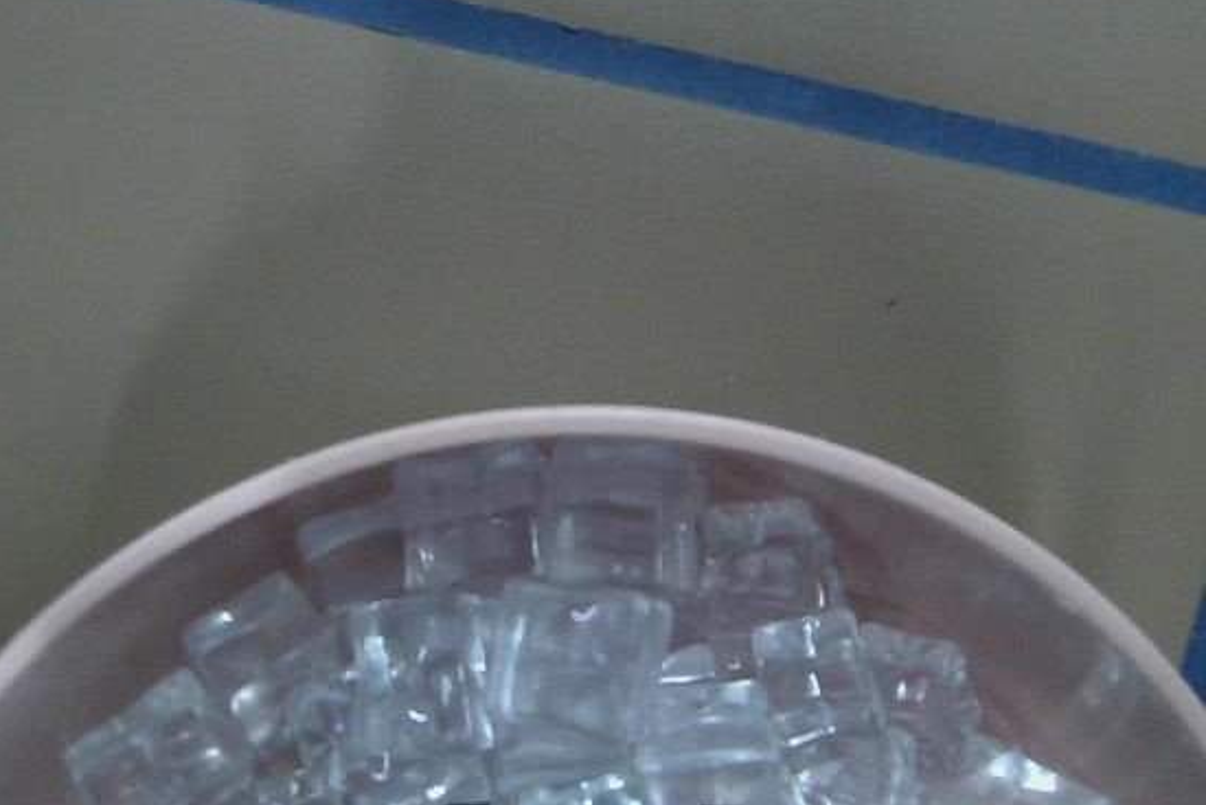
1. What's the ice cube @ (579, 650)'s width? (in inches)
1.1 inches
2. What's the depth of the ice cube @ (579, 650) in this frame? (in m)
0.164 meters
